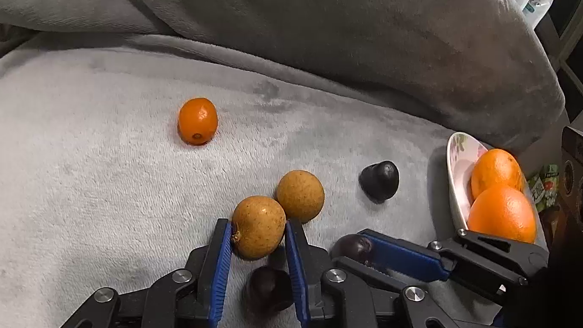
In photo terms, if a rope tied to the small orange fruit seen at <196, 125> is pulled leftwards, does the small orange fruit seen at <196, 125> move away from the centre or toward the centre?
away from the centre
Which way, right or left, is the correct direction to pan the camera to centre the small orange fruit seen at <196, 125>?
left
